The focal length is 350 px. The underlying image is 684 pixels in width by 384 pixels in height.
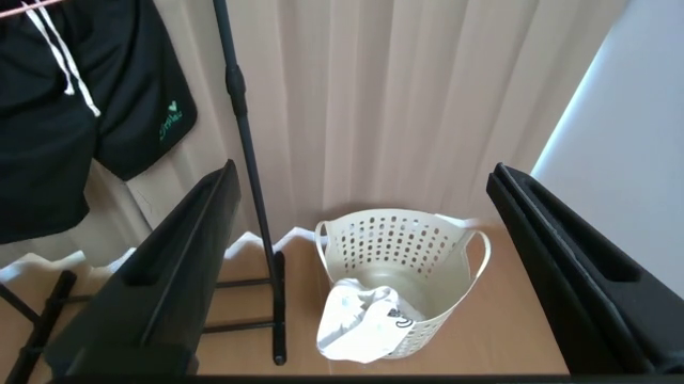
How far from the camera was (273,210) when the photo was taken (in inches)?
49.58

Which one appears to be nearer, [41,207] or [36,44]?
[36,44]

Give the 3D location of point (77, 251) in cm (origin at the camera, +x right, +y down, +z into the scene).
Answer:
(-95.9, 22.4, 126.9)

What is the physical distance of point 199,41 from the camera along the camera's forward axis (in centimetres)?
83.9

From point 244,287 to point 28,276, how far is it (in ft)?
2.592

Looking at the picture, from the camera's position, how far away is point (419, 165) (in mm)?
1233

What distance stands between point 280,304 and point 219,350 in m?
0.230

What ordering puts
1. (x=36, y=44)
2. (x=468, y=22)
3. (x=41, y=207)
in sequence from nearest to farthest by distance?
(x=36, y=44) < (x=41, y=207) < (x=468, y=22)

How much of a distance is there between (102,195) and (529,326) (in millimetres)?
1467

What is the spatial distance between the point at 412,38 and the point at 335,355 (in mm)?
813

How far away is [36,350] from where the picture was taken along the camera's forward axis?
1053 millimetres

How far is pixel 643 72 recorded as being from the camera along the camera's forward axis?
0.899 metres

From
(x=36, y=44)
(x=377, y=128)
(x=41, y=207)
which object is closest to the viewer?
(x=36, y=44)

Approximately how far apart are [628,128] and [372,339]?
0.899 metres

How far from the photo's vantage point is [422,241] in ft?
3.808

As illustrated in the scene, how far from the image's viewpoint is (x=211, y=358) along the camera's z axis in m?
1.069

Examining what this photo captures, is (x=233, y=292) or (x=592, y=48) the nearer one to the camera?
(x=592, y=48)

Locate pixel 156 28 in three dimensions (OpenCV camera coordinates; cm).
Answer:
(-37.3, -33.2, 70.9)

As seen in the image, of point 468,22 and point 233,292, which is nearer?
point 468,22

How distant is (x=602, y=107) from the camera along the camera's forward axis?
1.023 metres

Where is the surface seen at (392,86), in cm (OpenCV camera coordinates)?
(15.1, -29.3, 98.6)

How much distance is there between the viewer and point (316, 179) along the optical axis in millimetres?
1202

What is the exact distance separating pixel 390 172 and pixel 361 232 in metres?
0.242
